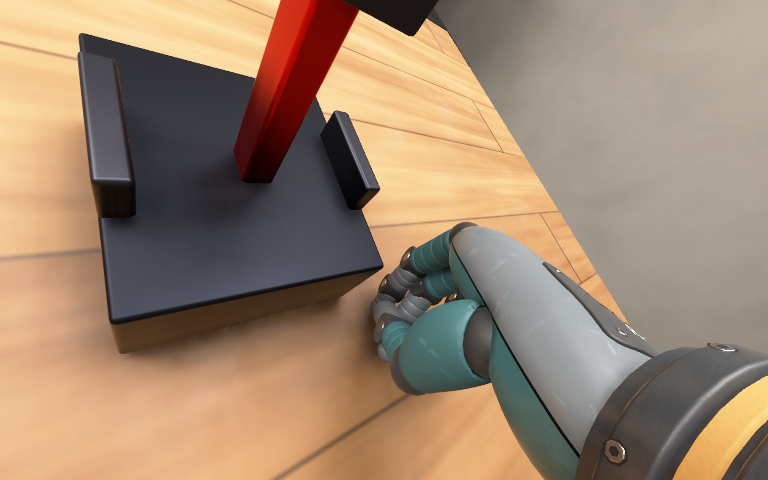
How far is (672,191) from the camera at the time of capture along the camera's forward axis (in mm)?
1410

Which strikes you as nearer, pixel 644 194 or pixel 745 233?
pixel 745 233

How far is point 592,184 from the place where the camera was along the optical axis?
164.2cm

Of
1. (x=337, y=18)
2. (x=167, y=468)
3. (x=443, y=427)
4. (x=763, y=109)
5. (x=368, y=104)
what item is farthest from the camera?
(x=763, y=109)

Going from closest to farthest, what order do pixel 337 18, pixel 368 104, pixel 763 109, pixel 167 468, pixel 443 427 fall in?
pixel 337 18 → pixel 167 468 → pixel 443 427 → pixel 368 104 → pixel 763 109

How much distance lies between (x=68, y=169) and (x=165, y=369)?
10.6cm

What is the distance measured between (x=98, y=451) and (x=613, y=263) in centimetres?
201.9

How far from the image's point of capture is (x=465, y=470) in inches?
7.34

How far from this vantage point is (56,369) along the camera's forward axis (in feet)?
0.359

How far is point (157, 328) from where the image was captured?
0.106 metres

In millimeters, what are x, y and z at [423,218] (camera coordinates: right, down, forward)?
(38, -21, 285)

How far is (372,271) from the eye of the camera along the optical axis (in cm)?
15.6

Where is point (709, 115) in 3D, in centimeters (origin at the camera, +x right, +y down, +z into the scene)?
(143.5, -54.9, 130.2)

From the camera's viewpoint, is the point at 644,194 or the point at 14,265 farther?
the point at 644,194

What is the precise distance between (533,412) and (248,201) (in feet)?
0.414

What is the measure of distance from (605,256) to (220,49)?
195.8cm

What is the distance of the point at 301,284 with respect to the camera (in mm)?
127

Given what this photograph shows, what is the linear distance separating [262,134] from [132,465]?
0.132m

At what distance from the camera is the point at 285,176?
0.486 feet

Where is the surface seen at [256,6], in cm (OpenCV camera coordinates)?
(-12.4, -22.8, 28.8)

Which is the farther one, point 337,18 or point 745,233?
point 745,233

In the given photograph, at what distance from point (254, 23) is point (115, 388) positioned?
11.95 inches

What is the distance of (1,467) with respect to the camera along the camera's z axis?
0.308ft
